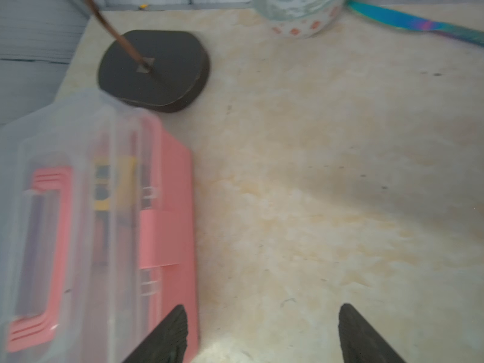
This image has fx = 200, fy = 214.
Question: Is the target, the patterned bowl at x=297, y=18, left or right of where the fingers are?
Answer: With respect to the fingers, the patterned bowl at x=297, y=18 is located on the right.

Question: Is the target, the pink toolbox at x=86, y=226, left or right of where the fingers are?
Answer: With respect to the fingers, the pink toolbox at x=86, y=226 is located on the left.

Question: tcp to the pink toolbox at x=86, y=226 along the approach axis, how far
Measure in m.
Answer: Measured along the approach axis, the fingertips are short of the pink toolbox at x=86, y=226 by 0.062 m.

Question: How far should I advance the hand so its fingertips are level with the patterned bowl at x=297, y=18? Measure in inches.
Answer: The gripper's remaining advance to be level with the patterned bowl at x=297, y=18 is 9.3 in.

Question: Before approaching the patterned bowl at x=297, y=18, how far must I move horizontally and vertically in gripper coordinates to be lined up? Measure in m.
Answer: The in-plane displacement from the gripper axis to the patterned bowl at x=297, y=18 amounts to 0.037 m to the right and 0.147 m up.

